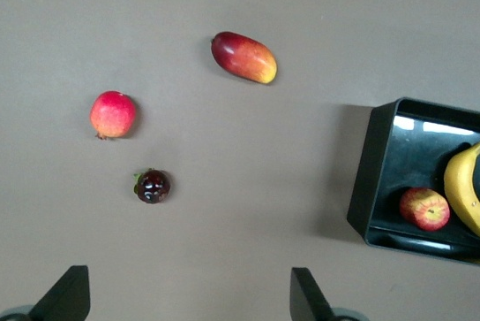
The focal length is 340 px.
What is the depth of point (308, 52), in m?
0.616
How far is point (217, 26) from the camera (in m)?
0.613
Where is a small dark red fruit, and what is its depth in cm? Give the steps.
Pixel: (152, 187)
Opposite edges: (135, 186), (170, 186)
Apparent span = 170 - 135 = 35 px
Actual span: about 6.2 cm
Depth = focal length * actual span / apparent span = 340 * 6.2 / 35 = 60.2 cm
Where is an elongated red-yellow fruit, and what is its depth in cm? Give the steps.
Pixel: (246, 58)
Opposite edges: (211, 46), (276, 67)
Apparent span = sqrt((276 - 211)^2 + (67 - 46)^2) = 68 px
Actual span: about 11.6 cm
Depth = focal length * actual span / apparent span = 340 * 11.6 / 68 = 58.0 cm
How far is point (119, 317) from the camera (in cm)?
67.1
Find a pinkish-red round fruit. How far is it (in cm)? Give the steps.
Pixel: (113, 111)
Opposite edges: (109, 91), (115, 137)
Apparent span = sqrt((115 - 109)^2 + (137 - 91)^2) = 46 px
Actual span: about 7.9 cm
Depth = focal length * actual span / apparent span = 340 * 7.9 / 46 = 58.4 cm
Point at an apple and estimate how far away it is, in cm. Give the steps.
Pixel: (423, 207)
Opposite edges: (415, 225), (435, 191)
Apparent span = sqrt((435 - 415)^2 + (225 - 191)^2) = 39 px
Actual span: about 6.8 cm
Depth = focal length * actual span / apparent span = 340 * 6.8 / 39 = 59.3 cm
